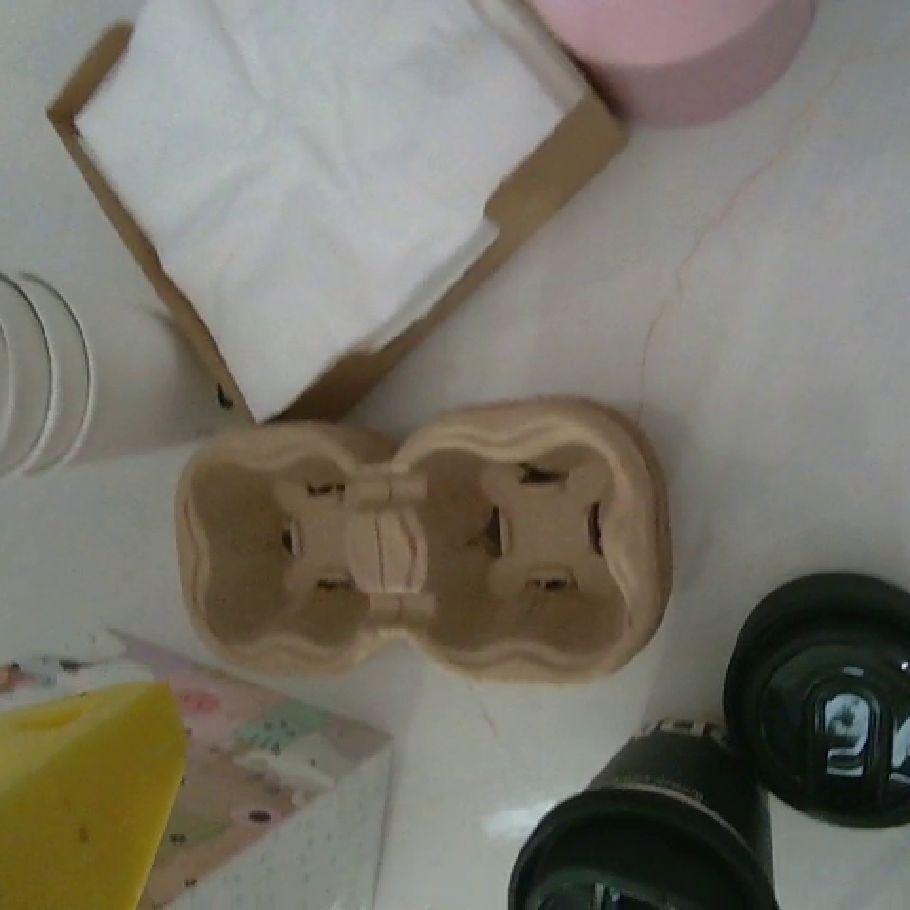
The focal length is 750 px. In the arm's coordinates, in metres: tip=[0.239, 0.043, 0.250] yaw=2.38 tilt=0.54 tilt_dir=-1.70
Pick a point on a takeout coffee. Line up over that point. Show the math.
Takeout coffee: at (645, 850)
Spot straight below the gripper: (738, 514)
Error right in the image ≈ -0.014 m
Error up in the image ≈ -0.087 m
Image right, in the arm's axes = (cos(yaw), sin(yaw)) = (cos(2.38), sin(2.38)) = (-0.724, 0.690)
Image up, in the arm's axes = (-sin(yaw), cos(yaw)) = (-0.690, -0.724)
Move = error right × image right + error up × image up = -0.014 × (-0.724, 0.690) + (-0.087) × (-0.690, -0.724) = (0.070, 0.053) m
Target = tip + move = (0.239, 0.043) + (0.070, 0.053) = (0.309, 0.096) m
Length of the move = √(0.070² + 0.053²) = 0.088 m
Lined up before the move (within 0.02 m)? 0.088 ≥ 0.02, so no
